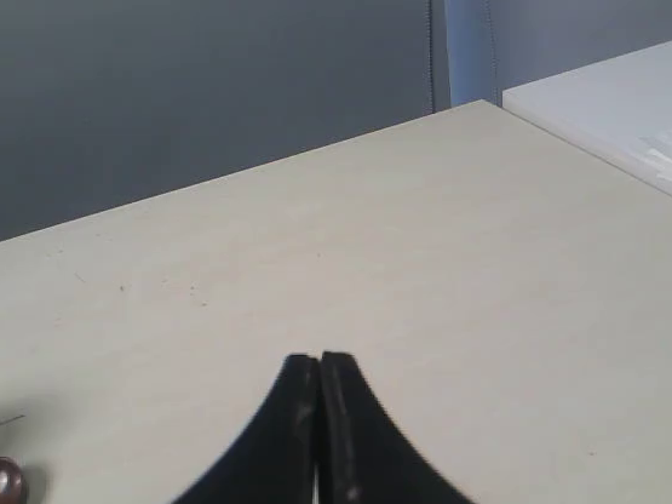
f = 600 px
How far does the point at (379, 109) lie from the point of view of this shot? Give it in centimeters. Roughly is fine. 98
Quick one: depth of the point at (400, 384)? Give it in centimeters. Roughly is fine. 36
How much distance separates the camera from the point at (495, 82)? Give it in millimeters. 972
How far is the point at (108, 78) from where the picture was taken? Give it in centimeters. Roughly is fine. 80
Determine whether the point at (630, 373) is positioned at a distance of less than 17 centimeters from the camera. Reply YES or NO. NO
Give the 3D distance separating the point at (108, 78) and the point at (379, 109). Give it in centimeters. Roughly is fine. 42
